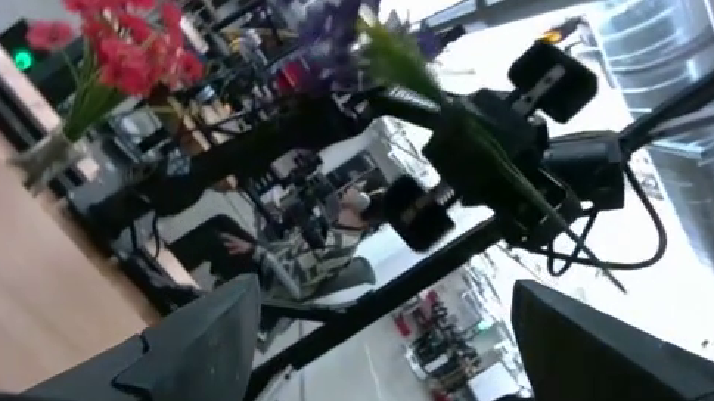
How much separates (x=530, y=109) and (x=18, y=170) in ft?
1.731

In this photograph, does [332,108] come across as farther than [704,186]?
No

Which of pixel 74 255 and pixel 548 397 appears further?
pixel 74 255

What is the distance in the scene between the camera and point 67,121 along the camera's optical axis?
0.493 meters

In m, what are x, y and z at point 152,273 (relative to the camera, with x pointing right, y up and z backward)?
(-0.324, -0.116, -0.746)

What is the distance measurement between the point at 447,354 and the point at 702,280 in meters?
2.216

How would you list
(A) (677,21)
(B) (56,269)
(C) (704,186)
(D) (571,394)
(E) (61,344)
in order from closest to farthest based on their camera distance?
(D) (571,394) < (E) (61,344) < (B) (56,269) < (A) (677,21) < (C) (704,186)

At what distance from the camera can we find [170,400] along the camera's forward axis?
65 mm

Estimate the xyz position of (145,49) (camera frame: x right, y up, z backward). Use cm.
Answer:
(-20.5, 14.6, -46.4)

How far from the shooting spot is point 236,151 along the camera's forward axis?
2.219 ft

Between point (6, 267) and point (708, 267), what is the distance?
335.6cm

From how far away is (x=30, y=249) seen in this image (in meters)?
0.347

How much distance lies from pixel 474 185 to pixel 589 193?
126mm

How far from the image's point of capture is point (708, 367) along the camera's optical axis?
2.64 inches

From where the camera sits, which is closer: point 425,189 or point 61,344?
point 61,344

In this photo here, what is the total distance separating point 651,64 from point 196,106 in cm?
209.5

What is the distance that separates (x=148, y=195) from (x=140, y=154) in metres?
2.220

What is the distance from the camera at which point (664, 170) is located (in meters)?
2.593

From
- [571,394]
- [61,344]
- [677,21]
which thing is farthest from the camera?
[677,21]

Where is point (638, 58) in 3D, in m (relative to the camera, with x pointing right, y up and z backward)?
(1.352, 0.684, -2.332)

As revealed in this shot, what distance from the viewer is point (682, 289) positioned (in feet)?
10.058

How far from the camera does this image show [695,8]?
215.5cm

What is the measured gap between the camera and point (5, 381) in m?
0.262
